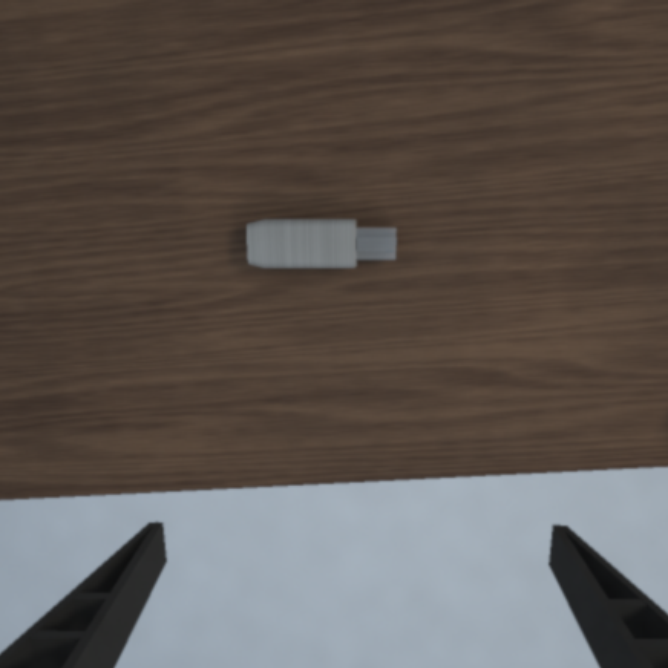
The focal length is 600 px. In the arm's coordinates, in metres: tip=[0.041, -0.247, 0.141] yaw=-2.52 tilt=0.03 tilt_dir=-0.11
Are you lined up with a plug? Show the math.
Plug: pixel (317, 242)
Spot straight below the gripper: (360, 396)
Error right in the image ≈ -0.015 m
Error up in the image ≈ 0.063 m
Image right, in the arm's axes = (cos(yaw), sin(yaw)) = (cos(-2.52), sin(-2.52)) = (-0.813, -0.582)
Image up, in the arm's axes = (-sin(yaw), cos(yaw)) = (0.582, -0.813)
Move = error right · image right + error up · image up = -0.015 · (-0.813, -0.582) + 0.063 · (0.582, -0.813) = (0.049, -0.042) m
Goal = tip + move = (0.041, -0.247) + (0.049, -0.042) = (0.090, -0.289) m
Length of the move = √(0.049² + (-0.042)²) = 0.065 m
Lined up (within 0.02 m)? 0.065 ≥ 0.02, so no
